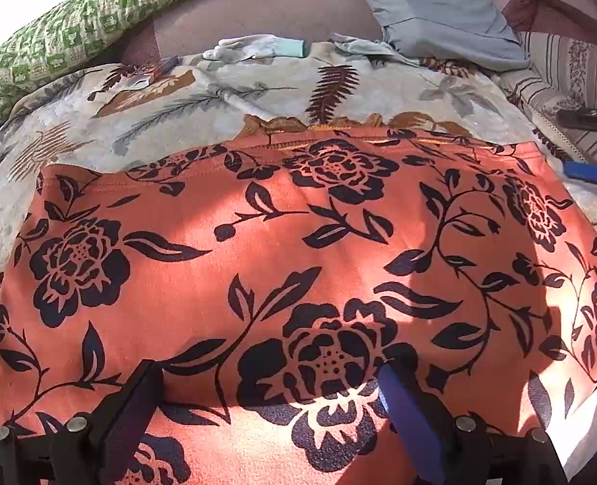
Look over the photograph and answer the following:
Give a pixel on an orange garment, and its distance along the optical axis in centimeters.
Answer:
(270, 250), 14.4 centimeters

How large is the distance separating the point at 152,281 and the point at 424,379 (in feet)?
0.43

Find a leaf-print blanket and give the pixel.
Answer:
(183,91)

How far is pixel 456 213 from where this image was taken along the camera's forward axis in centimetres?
16.8

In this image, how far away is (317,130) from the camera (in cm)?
24.4

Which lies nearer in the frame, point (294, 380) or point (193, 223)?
point (294, 380)

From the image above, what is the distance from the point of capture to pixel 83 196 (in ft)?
0.56

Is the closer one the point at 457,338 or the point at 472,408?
the point at 472,408

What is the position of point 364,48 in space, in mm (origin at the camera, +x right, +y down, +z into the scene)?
(125, -347, 436)

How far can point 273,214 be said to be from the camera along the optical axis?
0.16 meters

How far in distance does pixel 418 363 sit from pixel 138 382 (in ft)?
0.35

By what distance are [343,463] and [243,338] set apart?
2.52 inches

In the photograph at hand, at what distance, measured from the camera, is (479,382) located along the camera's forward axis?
0.10m

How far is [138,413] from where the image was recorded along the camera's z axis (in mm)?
73

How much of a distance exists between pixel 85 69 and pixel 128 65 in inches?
3.49

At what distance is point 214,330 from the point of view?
0.12 m

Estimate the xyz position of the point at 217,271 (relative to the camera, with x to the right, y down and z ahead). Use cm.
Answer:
(-3.8, 1.4, 13.5)

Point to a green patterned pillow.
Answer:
(77, 33)

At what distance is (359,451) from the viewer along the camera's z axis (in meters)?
0.09

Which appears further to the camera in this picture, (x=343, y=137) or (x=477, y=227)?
(x=343, y=137)
